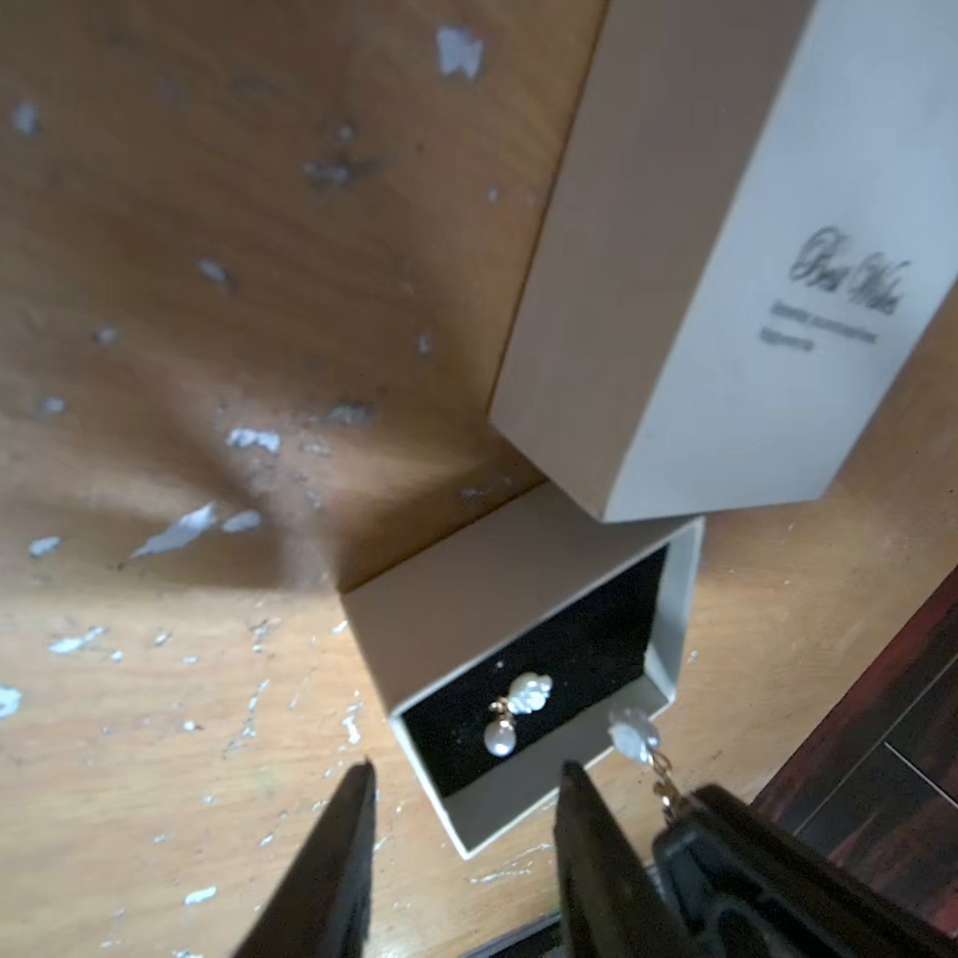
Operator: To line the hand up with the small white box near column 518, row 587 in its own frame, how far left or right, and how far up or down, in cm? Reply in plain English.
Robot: To line the gripper up with the small white box near column 518, row 587 in its own frame, it should move 1.5 centimeters right and 2.0 centimeters up.
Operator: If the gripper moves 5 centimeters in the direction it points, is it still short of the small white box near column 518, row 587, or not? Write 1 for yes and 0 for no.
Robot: 0
